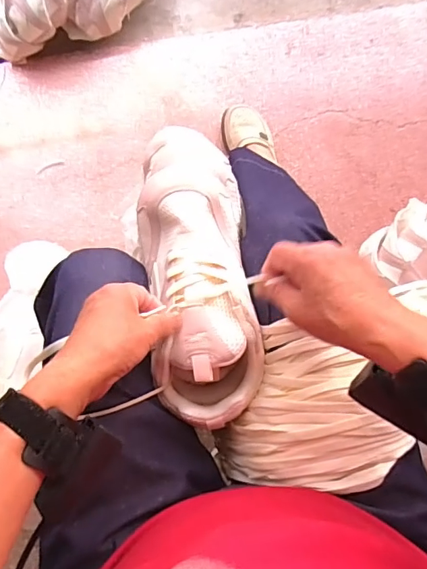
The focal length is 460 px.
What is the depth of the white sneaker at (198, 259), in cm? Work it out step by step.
Edge pixels: (175, 125), (217, 429)
True size across the view ≈ 31.6 cm
Apparent size = √((217 - 175)² + (429 - 125)²) = 307 px
Depth = focal length × true size / apparent size = 460 × 31.6 / 307 = 47.3 cm
